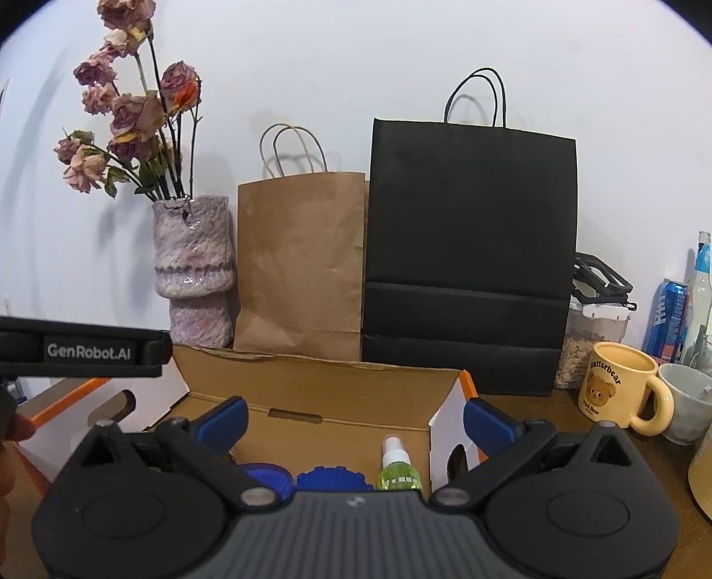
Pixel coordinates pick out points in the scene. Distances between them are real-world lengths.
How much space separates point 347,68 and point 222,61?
0.828ft

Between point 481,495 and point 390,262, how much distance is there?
34.3cm

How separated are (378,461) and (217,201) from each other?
16.17 inches

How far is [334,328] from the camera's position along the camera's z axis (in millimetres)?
452

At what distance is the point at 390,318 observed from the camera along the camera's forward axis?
0.399 meters

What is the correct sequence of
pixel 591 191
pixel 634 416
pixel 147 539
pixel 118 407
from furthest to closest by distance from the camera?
pixel 591 191 → pixel 634 416 → pixel 118 407 → pixel 147 539

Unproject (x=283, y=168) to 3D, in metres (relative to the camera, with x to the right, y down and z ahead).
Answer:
(-0.120, -0.247, 0.482)

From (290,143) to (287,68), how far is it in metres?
0.146

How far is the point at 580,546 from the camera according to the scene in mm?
35

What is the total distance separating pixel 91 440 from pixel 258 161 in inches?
20.64

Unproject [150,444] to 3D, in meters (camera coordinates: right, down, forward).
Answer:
(-0.057, 0.034, 0.073)

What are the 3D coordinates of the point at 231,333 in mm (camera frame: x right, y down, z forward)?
(-216, 19, 534)

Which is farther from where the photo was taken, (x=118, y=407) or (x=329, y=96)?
(x=329, y=96)

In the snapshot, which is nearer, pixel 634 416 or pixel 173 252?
pixel 634 416

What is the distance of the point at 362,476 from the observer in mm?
220

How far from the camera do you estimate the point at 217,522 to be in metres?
0.046

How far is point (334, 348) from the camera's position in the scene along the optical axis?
45.4 cm

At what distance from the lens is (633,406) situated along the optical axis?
27.6cm

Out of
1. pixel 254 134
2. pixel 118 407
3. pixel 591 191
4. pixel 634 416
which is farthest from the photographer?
pixel 254 134

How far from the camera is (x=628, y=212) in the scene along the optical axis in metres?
0.388

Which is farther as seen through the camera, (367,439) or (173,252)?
(173,252)

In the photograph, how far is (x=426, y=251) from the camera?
371 mm

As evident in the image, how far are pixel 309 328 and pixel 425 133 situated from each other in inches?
11.76
